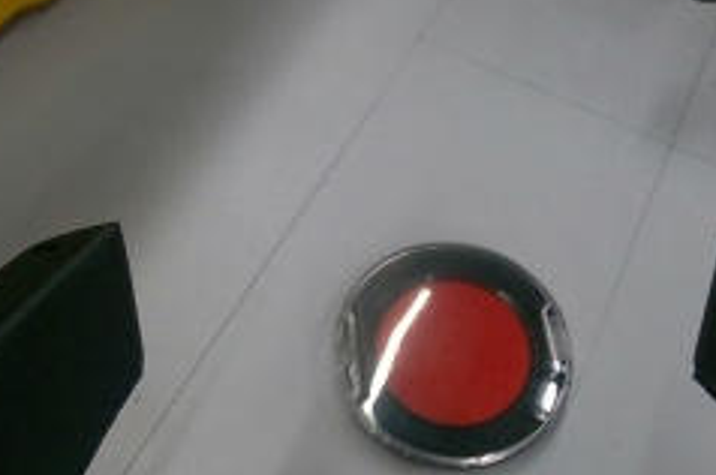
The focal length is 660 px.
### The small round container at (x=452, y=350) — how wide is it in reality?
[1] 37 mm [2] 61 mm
2

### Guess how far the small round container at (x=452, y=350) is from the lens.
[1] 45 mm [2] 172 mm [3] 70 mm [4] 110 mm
2

